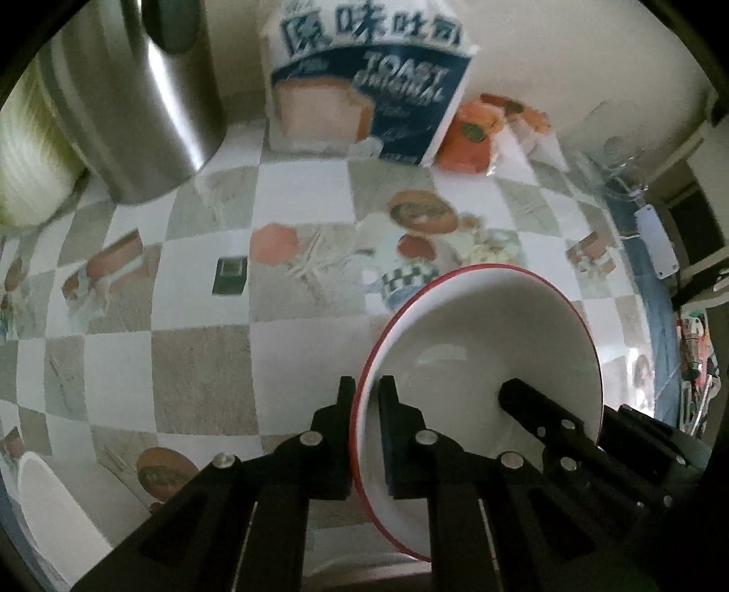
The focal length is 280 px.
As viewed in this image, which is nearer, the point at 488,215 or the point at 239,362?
the point at 239,362

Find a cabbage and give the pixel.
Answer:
[23, 150]

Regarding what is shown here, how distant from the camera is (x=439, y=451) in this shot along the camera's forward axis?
0.071 m

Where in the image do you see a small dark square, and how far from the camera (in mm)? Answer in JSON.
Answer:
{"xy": [230, 276], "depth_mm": 152}

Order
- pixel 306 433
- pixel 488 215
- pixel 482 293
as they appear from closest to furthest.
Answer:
1. pixel 306 433
2. pixel 482 293
3. pixel 488 215

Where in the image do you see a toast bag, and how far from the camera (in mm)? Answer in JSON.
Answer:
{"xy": [364, 82], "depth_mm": 121}

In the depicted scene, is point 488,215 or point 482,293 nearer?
point 482,293

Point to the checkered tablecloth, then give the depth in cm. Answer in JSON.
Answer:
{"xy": [200, 359], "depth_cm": 13.7}

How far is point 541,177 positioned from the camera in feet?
0.769

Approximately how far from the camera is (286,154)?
184mm

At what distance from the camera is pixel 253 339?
0.477ft

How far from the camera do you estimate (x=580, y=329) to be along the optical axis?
0.320ft

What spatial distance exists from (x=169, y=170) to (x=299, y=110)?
10.5 centimetres

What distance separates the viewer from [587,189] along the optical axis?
0.816ft

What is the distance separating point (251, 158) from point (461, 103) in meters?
0.185

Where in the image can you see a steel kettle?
(145, 96)

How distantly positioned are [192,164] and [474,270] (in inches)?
8.19

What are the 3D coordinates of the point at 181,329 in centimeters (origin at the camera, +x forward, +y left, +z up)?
(13.9, 10.7, -0.9)

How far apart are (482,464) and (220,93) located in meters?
0.339

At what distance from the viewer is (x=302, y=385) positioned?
144 millimetres

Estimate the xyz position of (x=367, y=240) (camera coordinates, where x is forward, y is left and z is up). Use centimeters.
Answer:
(17.3, -0.2, 4.6)

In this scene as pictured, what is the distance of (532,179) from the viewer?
0.228m
